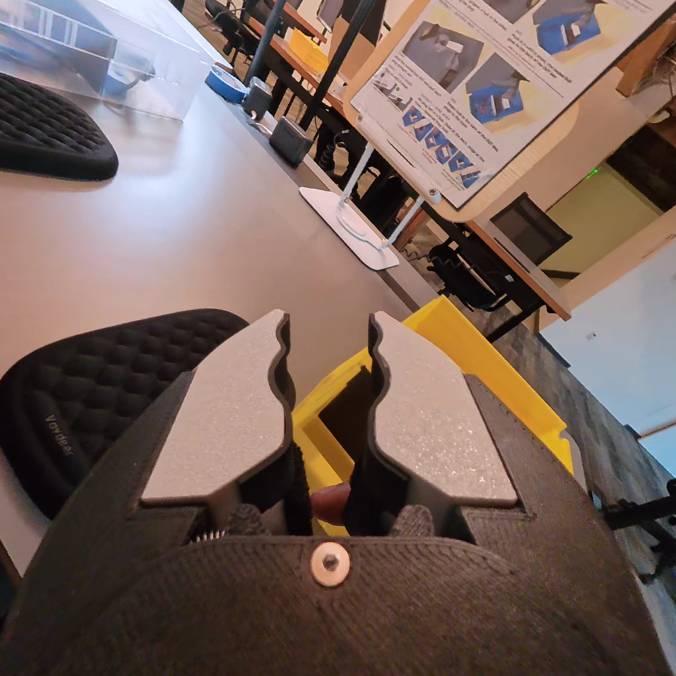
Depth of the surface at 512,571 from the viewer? 5.1 centimetres
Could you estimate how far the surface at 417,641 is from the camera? 4.3 centimetres
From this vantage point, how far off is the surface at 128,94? 43.4 centimetres
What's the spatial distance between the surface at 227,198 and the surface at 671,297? 488.2 centimetres
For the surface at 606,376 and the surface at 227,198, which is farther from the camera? the surface at 606,376
